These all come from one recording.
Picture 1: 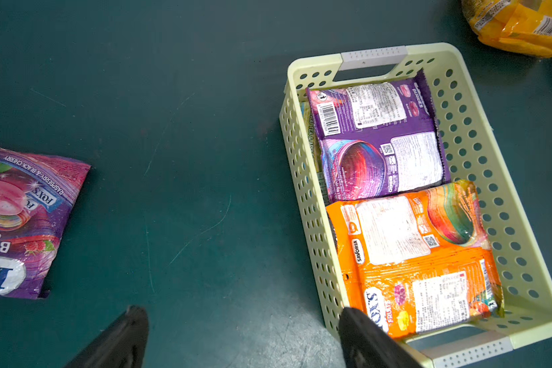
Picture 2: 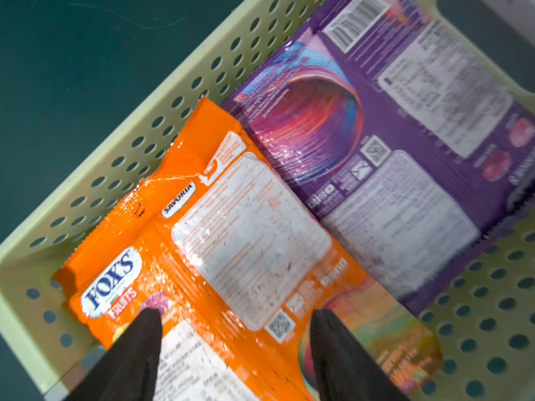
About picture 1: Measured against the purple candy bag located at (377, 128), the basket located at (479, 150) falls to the right in the image.
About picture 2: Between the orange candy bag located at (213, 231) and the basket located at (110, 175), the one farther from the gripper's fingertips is the basket.
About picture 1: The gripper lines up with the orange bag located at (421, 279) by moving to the right.
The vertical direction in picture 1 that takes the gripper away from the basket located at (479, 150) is down.
